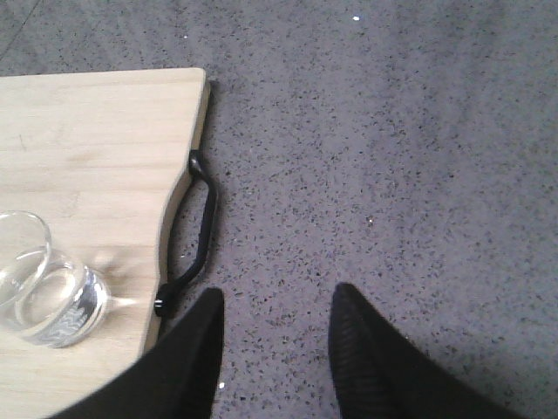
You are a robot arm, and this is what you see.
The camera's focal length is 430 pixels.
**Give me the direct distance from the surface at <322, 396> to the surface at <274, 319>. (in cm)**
Close to 4.5 cm.

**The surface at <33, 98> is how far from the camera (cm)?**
Approximately 33.7 cm.

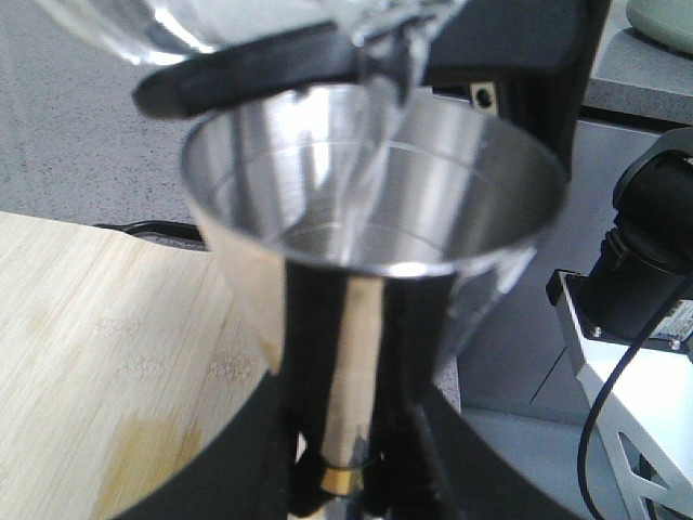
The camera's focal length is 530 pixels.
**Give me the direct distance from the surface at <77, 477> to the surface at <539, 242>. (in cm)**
Close to 21.0 cm.

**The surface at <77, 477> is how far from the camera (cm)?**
Approximately 21.2 cm.

